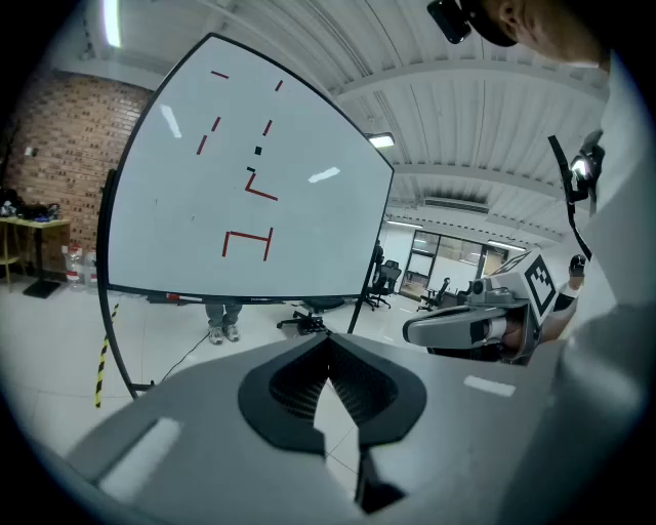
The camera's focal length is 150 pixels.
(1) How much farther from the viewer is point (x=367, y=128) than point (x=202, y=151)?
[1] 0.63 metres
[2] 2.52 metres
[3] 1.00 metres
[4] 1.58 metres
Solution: [4] 1.58 metres
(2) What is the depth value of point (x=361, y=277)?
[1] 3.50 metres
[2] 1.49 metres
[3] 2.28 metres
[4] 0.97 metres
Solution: [4] 0.97 metres
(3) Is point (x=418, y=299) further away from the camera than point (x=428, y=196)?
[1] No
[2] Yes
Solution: [2] Yes
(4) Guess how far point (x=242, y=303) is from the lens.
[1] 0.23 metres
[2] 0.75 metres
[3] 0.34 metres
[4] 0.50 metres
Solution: [4] 0.50 metres
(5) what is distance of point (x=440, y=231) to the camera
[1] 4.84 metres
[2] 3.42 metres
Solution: [1] 4.84 metres
